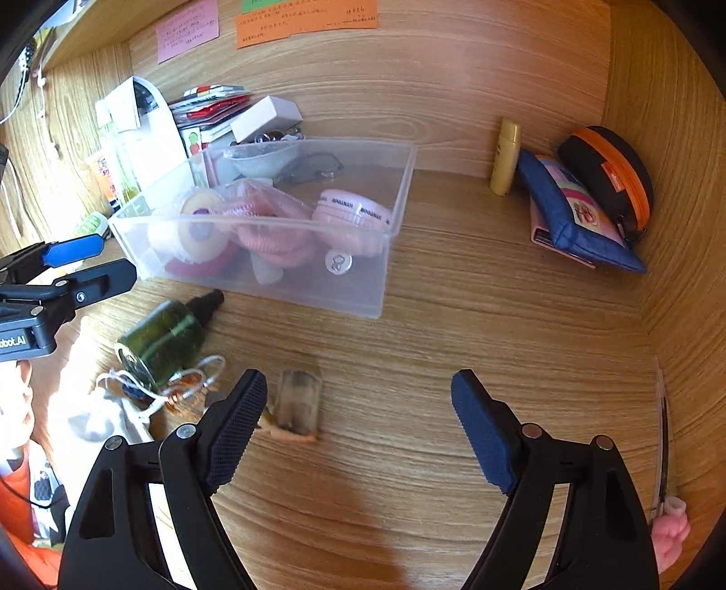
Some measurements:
Pixel x=238, y=157 has a depth from the camera of 28.3 cm.
Pixel x=142, y=166 and pixel x=326, y=128 are 29.3 cm apart.
The distance between the camera and pixel x=215, y=104 comes out to 25.3 cm.
